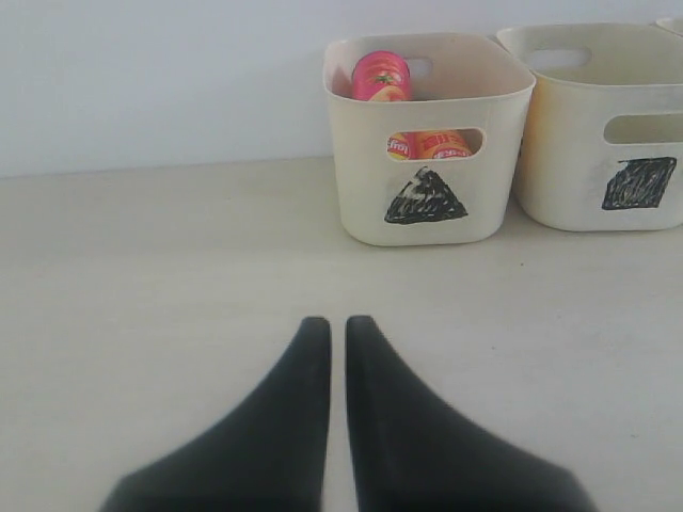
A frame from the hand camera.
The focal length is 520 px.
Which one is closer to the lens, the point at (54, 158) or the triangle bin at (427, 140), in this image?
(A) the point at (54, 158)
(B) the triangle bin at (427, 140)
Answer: B
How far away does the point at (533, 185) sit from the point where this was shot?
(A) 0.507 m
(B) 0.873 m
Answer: A
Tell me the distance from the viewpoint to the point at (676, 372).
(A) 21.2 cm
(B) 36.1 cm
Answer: B
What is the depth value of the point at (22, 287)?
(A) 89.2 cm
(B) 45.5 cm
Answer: B
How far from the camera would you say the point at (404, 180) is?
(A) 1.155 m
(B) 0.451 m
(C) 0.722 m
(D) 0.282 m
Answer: B
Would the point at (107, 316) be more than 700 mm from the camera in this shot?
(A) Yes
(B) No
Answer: B
